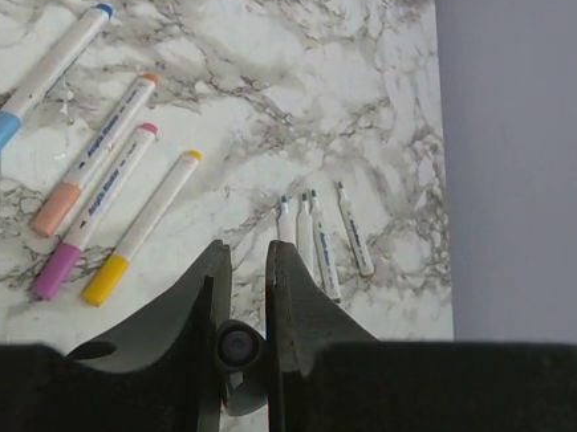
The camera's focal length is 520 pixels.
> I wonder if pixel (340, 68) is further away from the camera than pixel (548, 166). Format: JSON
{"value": false}
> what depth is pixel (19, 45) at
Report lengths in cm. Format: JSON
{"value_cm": 26.6}
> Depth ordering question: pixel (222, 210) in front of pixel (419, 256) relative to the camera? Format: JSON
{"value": true}
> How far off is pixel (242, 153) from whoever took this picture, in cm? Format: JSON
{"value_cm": 40.6}
